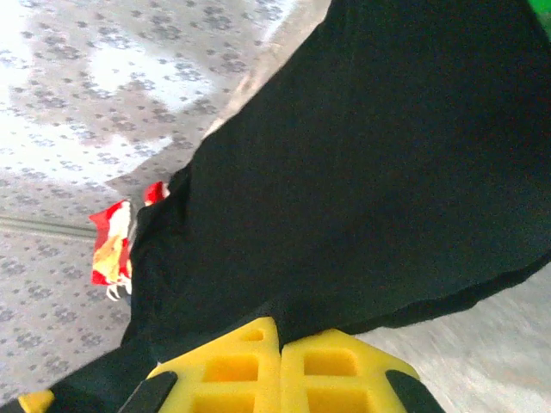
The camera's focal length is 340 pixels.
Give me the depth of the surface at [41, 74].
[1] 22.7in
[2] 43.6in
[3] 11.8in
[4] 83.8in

1

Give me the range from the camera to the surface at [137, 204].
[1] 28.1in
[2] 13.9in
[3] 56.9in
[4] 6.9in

1

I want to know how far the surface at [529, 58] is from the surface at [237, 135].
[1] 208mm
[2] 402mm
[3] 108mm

2

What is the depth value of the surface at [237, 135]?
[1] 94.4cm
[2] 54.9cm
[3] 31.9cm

2

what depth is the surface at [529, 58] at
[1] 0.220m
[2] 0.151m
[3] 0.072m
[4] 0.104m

1

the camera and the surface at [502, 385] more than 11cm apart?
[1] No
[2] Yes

2

